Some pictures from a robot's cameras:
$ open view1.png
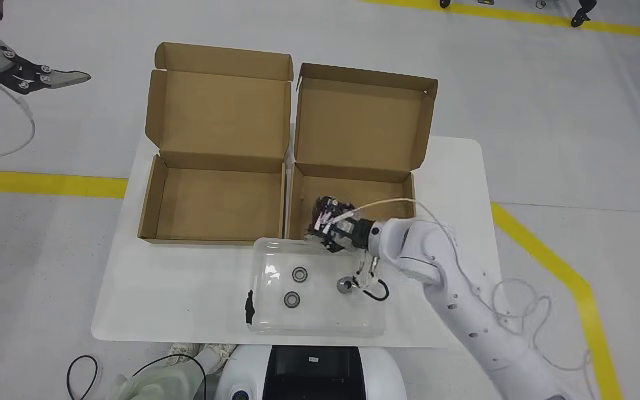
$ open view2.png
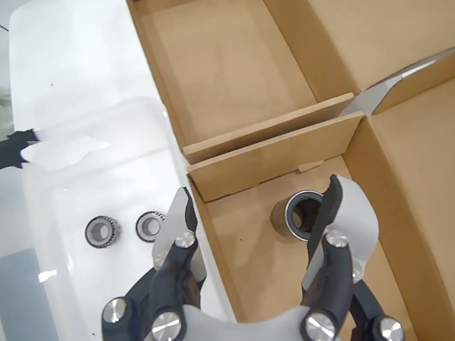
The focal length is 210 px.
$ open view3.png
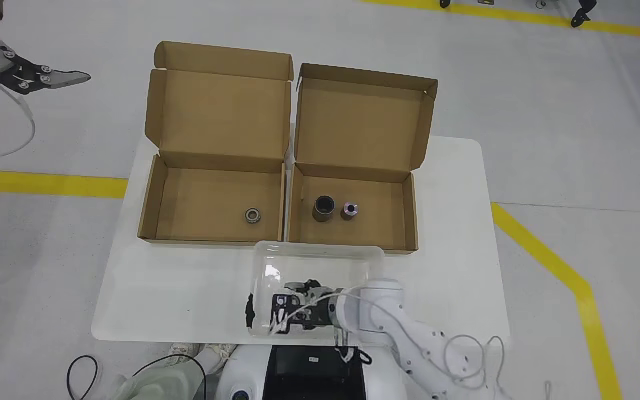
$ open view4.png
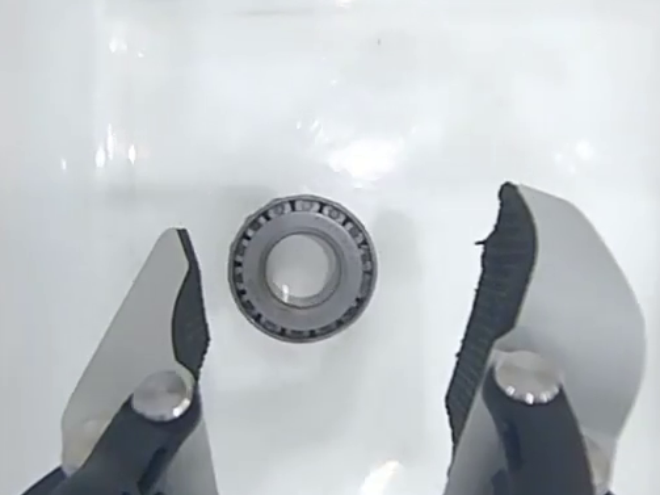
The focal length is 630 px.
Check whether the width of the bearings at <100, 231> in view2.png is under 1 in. nope
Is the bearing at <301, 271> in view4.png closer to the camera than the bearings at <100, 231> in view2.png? yep
